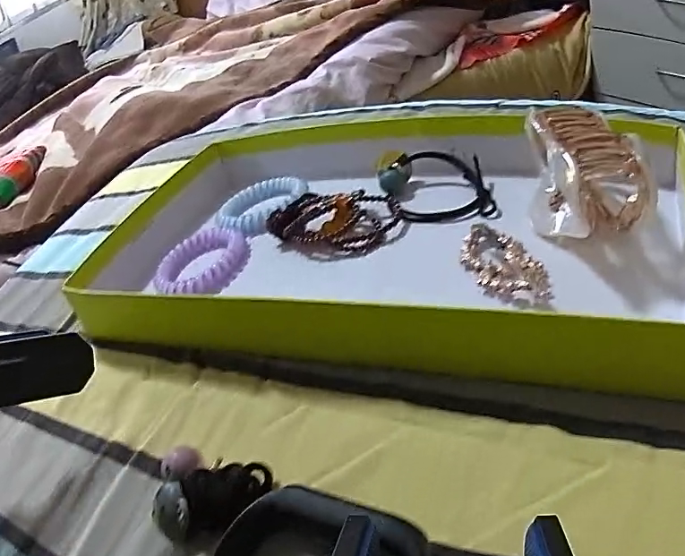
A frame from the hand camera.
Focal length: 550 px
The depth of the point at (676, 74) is 80.0 centimeters.
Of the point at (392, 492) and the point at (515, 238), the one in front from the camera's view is the point at (392, 492).
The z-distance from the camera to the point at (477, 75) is 87.7 centimeters.
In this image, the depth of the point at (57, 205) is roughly 64.7 centimeters.
